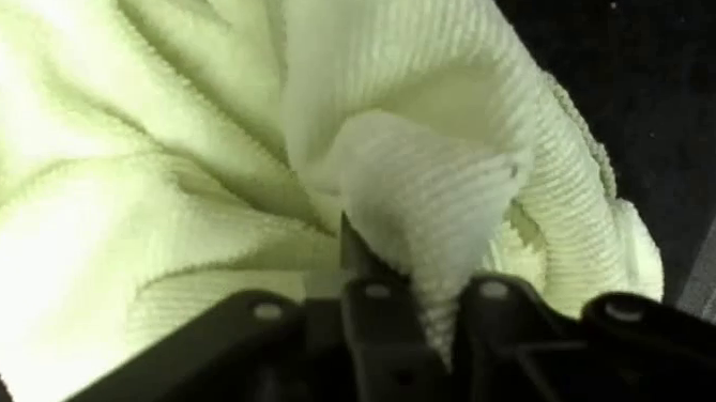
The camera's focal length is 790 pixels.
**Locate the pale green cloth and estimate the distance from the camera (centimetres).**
(x=52, y=188), 17.7 centimeters

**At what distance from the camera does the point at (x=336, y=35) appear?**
~15.6 centimeters

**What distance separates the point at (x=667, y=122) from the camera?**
~24.2 centimeters

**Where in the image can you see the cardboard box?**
The camera can't see the cardboard box from here.

